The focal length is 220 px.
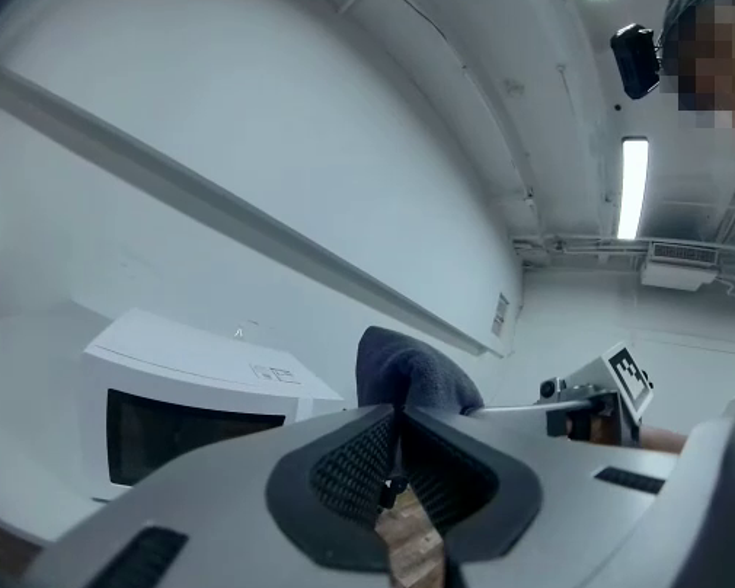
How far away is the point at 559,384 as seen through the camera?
0.519 feet

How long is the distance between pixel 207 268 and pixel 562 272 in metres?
4.147

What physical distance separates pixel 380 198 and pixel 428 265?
621 millimetres

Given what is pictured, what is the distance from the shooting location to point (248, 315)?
108.0 cm

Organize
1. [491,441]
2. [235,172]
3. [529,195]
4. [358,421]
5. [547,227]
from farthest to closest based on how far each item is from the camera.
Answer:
[547,227], [529,195], [235,172], [358,421], [491,441]

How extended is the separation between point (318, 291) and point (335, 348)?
37.9cm

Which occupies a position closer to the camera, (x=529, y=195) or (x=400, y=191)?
(x=400, y=191)

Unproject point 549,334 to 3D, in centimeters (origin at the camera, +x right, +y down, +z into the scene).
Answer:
(261.0, 56.7, 250.4)

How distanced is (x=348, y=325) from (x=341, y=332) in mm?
69

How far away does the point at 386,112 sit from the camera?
1268 mm

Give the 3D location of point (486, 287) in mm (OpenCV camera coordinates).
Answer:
(1326, -83, 2227)

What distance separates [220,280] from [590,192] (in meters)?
3.236

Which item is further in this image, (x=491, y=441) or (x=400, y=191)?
(x=400, y=191)

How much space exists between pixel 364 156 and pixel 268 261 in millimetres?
824

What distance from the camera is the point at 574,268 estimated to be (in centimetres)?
252.1

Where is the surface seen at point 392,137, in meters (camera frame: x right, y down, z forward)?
(0.142, -1.068, 1.319)

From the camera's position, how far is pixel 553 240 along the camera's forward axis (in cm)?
212.8

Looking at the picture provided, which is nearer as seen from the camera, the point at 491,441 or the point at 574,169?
the point at 491,441

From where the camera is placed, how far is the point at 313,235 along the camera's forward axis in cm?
109.8

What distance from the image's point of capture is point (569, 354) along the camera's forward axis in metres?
2.200

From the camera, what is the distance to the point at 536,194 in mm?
1954

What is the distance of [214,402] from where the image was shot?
260 mm

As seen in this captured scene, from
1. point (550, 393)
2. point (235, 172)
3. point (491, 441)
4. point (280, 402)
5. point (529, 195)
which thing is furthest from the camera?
point (529, 195)
